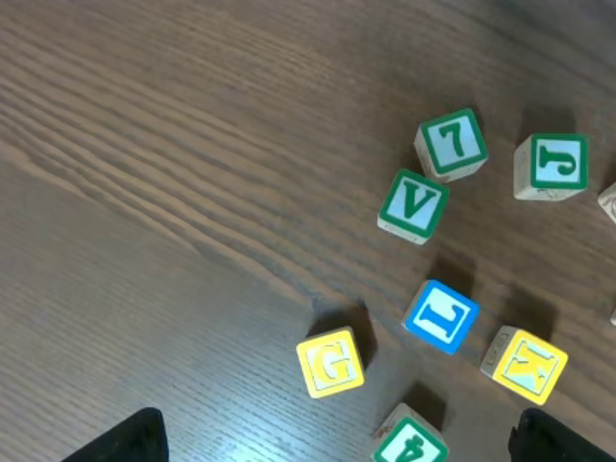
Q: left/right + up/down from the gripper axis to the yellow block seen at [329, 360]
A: 0.2 centimeters left and 8.4 centimeters down.
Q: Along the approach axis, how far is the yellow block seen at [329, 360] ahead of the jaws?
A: 13.7 centimeters.
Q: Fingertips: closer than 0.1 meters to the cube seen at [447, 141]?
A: Nope.
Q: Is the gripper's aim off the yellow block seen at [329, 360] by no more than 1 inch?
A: Nope.
